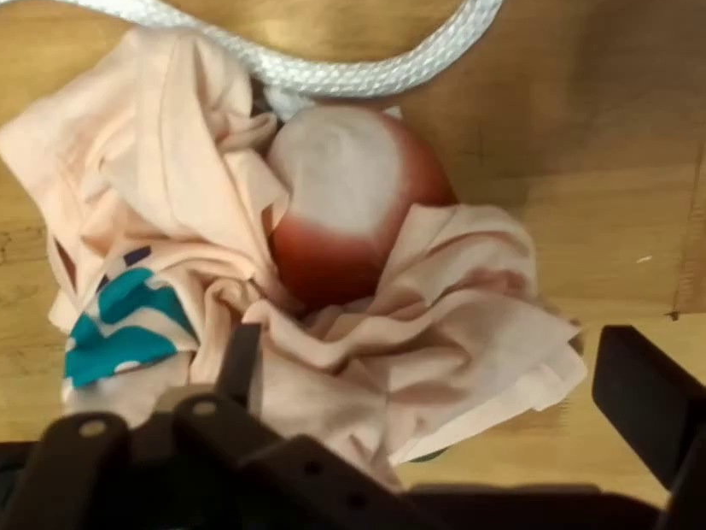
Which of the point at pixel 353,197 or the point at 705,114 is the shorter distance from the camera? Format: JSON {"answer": "point at pixel 353,197"}
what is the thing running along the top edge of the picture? It's a white braided rope.
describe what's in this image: A wrist or gripper camera looks down at a wooden surface with a crumpled peach cloth around a rounded red and white object, a white braided rope above it, and dark gripper parts at the bottom and right.
